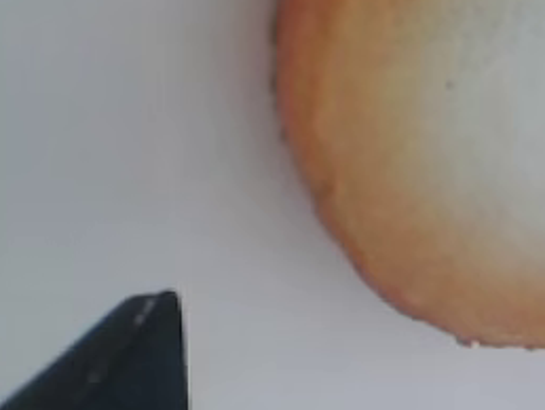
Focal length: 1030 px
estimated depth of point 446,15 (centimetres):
12.0
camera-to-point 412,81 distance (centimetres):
12.4
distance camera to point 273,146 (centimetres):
14.5
